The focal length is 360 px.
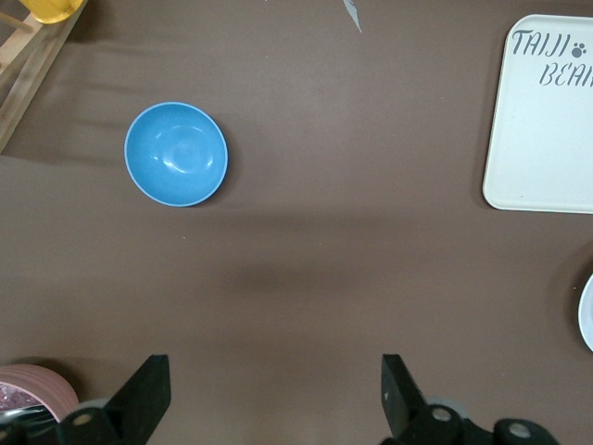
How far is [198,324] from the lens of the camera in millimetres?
571

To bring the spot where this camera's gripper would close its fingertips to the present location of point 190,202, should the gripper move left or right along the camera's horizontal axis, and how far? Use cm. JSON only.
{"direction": "left", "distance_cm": 13.7}

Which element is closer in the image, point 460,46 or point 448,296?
point 460,46

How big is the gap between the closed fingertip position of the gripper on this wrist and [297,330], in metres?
0.425

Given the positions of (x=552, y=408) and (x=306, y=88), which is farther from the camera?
(x=552, y=408)

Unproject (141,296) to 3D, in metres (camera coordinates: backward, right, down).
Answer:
(-0.560, -0.248, 0.109)

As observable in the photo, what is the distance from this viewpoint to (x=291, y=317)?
1.873 ft

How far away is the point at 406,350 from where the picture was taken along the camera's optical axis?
1.922 ft

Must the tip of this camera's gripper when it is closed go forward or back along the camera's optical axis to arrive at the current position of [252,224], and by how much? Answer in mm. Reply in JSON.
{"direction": "forward", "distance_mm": 374}

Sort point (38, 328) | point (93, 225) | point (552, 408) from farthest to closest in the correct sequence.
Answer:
1. point (552, 408)
2. point (38, 328)
3. point (93, 225)

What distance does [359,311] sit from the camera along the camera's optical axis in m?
0.570

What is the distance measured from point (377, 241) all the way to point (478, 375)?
0.972 ft

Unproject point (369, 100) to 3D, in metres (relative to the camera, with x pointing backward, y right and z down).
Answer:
(-0.503, 0.098, -0.177)

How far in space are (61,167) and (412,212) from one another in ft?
1.706

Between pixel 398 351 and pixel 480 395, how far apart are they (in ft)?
0.552

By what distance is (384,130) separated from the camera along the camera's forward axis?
51.2cm

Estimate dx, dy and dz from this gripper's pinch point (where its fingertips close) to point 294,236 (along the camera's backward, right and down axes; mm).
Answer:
(-379, 2, -47)

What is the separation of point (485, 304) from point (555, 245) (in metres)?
0.140

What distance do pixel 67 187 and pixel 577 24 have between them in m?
0.750

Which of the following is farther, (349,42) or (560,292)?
(560,292)

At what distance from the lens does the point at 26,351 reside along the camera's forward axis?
57.8 cm

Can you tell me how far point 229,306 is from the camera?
56.6 centimetres

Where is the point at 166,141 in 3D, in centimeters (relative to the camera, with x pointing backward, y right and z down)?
(-49.3, -18.4, -11.7)

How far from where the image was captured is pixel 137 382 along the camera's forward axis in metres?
0.125

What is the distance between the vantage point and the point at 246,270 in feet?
1.816

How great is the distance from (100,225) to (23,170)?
132 millimetres

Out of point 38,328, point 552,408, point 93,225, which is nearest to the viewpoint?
point 93,225
